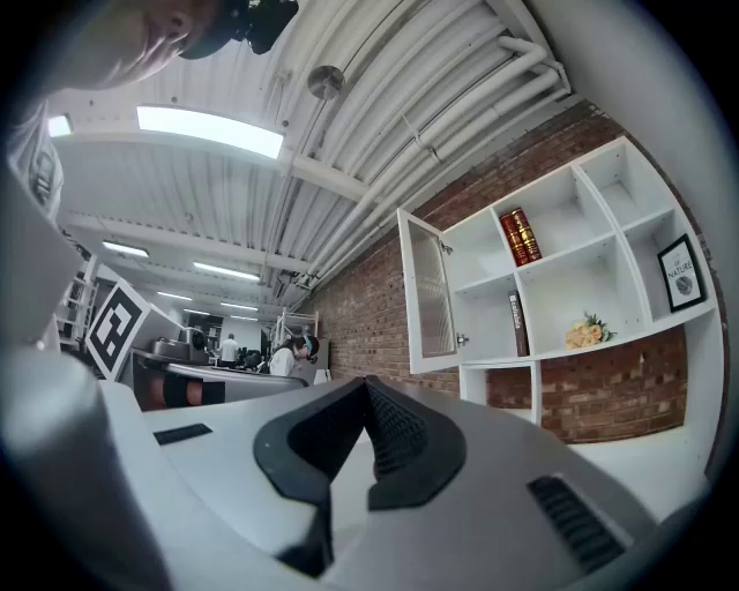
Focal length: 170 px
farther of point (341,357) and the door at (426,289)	point (341,357)
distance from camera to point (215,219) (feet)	6.5
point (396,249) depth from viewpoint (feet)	5.5
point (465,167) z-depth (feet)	3.5
